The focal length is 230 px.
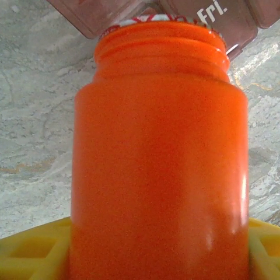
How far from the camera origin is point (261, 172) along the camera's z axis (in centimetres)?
15.4

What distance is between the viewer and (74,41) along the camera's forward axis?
0.352ft

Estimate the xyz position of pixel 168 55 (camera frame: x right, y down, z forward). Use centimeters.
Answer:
(0.7, -2.2, 5.9)

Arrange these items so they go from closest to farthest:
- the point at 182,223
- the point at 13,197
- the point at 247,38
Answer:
the point at 182,223, the point at 247,38, the point at 13,197

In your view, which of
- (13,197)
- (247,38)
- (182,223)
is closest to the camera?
(182,223)

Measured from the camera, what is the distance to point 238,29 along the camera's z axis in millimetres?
91

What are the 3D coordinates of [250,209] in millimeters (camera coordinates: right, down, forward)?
(84, 53, 169)

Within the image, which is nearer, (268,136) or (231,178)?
(231,178)

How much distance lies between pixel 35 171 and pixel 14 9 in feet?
0.267

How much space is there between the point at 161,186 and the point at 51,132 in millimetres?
91

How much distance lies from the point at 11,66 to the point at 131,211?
95 millimetres

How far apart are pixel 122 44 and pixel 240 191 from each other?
0.165 feet

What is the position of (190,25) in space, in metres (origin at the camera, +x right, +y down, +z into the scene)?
(0.013, -0.030, 0.060)

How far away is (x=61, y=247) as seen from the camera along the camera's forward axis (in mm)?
63

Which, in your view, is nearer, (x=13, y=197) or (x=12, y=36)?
(x=12, y=36)

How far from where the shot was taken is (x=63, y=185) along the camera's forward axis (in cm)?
14.1

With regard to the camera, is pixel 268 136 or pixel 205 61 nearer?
pixel 205 61

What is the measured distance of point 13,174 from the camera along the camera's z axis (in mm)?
134

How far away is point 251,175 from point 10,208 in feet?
0.519

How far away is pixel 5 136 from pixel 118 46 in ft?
0.304

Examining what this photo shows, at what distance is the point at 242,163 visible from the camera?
0.201 feet

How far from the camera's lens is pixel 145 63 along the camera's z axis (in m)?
0.059

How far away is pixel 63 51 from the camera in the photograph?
4.28 inches
